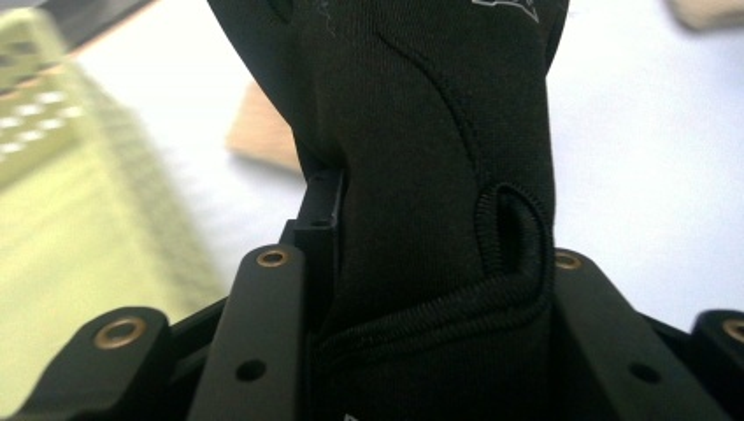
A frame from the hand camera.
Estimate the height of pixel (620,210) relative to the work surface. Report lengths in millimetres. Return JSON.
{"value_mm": 0}
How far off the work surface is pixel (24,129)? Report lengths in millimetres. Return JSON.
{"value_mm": 33}
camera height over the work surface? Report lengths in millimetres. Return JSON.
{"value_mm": 219}
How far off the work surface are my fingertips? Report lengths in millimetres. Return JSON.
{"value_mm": 120}
